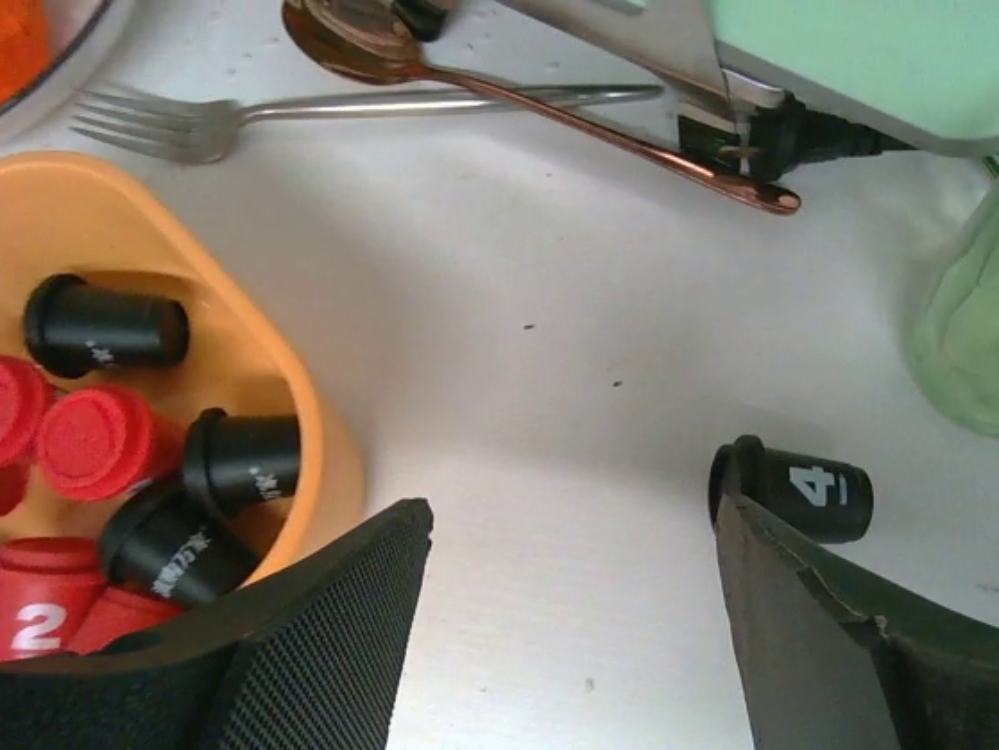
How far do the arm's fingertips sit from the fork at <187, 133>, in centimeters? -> 23.9 cm
